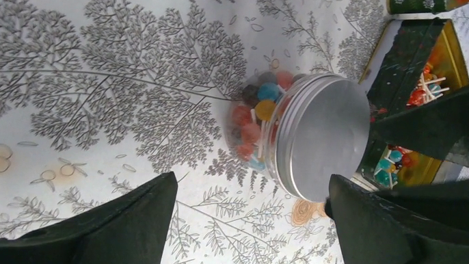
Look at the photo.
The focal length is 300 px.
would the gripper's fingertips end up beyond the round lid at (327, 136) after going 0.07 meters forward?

yes

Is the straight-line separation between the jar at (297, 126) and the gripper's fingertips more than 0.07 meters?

no

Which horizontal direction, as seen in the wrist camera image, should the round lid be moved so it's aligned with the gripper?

left

